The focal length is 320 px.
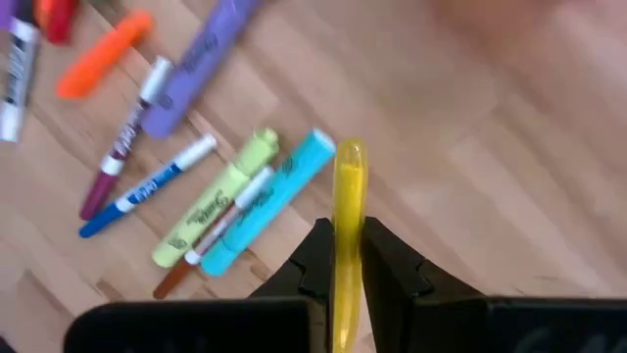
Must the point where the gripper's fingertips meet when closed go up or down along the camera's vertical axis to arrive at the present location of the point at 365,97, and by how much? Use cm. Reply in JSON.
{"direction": "up", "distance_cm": 6.3}

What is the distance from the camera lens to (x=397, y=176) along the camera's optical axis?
185 millimetres

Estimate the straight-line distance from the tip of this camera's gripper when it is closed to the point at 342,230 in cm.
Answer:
1.1

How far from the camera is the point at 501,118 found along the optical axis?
16.5cm

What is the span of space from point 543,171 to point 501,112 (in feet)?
0.127

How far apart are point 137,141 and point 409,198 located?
18.7 cm

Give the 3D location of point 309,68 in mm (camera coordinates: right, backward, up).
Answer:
(-5, -182, 63)

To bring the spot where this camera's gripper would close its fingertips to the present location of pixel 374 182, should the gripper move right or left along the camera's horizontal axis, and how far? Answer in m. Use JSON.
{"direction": "right", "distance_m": 0.023}

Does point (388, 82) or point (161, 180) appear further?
point (161, 180)

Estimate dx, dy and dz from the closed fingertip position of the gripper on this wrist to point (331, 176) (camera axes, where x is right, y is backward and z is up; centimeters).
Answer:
(-0.2, -8.5, 1.9)

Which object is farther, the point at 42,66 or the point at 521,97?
the point at 42,66

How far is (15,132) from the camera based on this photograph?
241 mm

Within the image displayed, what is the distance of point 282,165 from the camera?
0.189m

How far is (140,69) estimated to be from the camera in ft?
0.681

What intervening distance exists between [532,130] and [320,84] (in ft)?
0.379

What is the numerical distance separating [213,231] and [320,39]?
13.8 cm

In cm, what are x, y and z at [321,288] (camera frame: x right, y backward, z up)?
(0.1, -6.2, -2.2)

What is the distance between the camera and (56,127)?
235 millimetres

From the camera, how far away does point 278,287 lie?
0.202 feet

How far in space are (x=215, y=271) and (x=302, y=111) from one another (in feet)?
0.395

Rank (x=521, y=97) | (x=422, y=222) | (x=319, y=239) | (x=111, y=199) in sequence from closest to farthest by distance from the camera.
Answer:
(x=319, y=239) < (x=521, y=97) < (x=422, y=222) < (x=111, y=199)

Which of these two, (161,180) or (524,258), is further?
(161,180)

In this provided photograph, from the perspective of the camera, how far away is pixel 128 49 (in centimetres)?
20.6

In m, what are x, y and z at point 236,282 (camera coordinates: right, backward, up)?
(-0.059, -0.227, -0.076)

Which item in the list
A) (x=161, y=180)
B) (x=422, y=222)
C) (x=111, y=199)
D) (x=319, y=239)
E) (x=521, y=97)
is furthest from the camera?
(x=111, y=199)

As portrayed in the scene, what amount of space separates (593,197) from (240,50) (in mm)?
210

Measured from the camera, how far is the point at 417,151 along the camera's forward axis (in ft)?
0.587
